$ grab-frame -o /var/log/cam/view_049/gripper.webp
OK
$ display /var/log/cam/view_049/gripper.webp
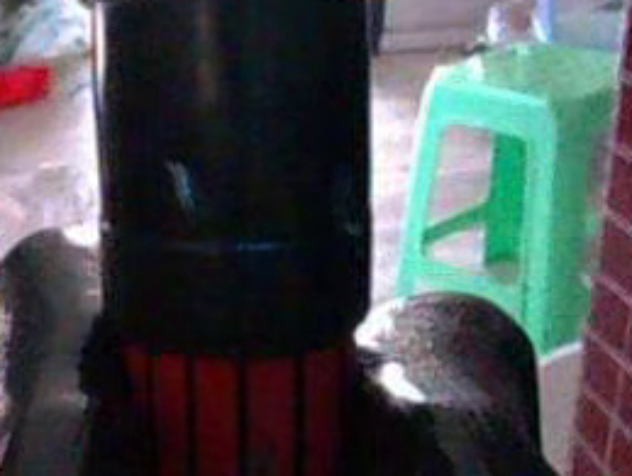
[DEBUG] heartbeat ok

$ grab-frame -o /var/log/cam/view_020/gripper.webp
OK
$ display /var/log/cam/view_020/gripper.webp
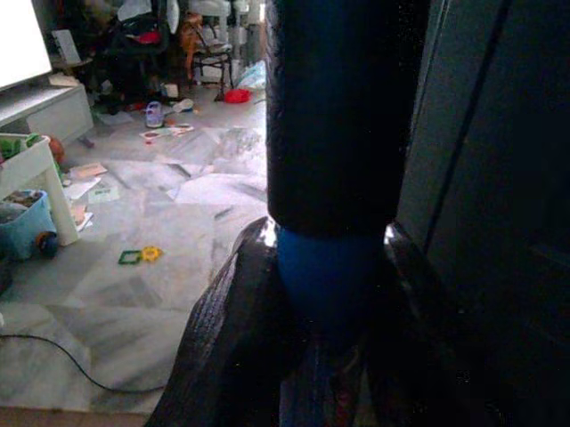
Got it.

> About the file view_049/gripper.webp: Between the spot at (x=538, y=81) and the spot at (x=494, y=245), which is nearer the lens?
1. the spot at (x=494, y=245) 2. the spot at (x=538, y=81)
2
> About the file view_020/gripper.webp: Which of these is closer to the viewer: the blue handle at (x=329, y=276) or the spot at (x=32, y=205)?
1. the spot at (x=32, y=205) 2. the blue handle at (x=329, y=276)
2
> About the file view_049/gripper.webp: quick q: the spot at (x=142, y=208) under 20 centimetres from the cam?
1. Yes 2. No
1
